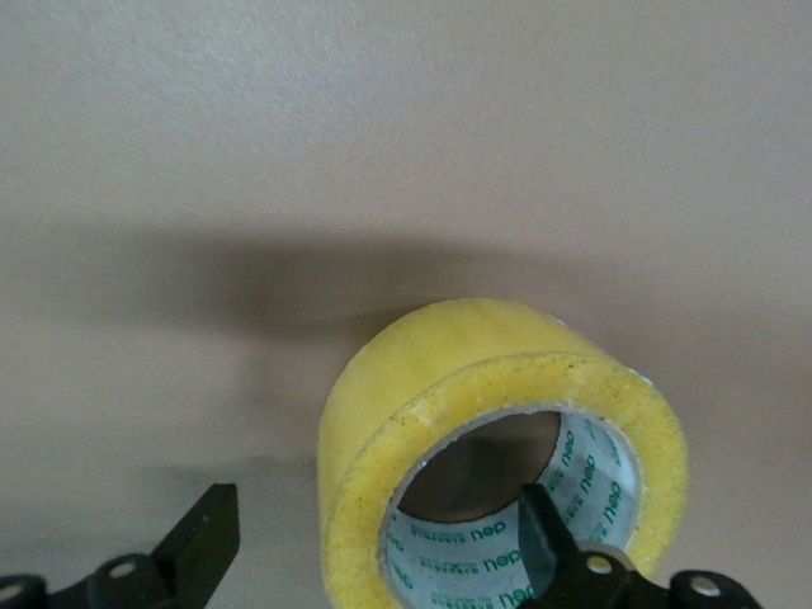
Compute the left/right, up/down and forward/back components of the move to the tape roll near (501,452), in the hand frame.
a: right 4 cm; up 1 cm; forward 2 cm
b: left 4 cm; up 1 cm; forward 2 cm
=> a
